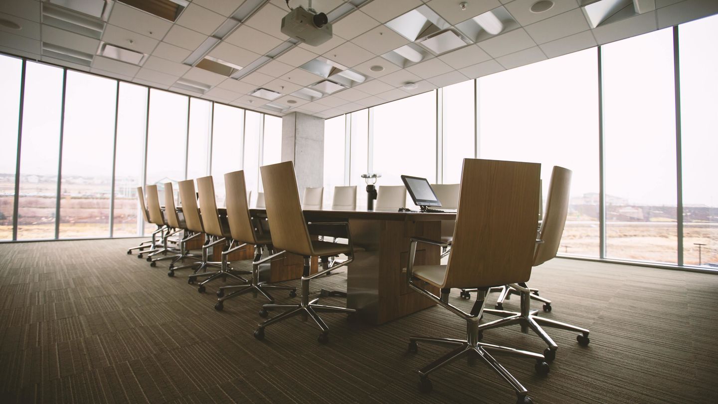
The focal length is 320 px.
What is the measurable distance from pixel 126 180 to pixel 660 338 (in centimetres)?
894

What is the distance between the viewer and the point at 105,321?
2283 mm

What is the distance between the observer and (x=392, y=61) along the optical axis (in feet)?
18.7

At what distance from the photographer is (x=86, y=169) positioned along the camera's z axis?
6789 millimetres

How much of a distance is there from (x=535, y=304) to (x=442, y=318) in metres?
1.12

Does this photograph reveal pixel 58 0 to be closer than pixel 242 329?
No

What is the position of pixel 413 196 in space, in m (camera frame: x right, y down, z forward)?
(0.46, -0.04, 2.72)

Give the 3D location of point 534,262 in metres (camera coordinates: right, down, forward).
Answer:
(1.15, 0.39, 2.07)

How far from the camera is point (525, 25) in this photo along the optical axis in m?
4.42

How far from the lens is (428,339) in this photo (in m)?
1.78

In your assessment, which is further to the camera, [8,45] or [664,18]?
[8,45]

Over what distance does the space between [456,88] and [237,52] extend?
439cm

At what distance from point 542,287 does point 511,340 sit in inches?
71.7

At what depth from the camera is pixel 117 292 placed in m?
3.05

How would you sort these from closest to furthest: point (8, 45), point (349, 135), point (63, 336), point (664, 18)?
1. point (63, 336)
2. point (664, 18)
3. point (8, 45)
4. point (349, 135)

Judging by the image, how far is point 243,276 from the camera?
12.1 ft

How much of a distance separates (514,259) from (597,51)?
565 centimetres

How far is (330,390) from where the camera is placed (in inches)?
58.4

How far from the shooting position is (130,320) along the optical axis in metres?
2.31

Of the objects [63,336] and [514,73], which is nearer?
[63,336]

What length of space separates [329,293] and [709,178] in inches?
211

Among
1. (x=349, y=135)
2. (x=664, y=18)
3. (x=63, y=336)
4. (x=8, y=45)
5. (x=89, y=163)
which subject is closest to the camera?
(x=63, y=336)

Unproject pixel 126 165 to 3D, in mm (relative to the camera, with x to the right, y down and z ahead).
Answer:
(-5251, -827, 7164)
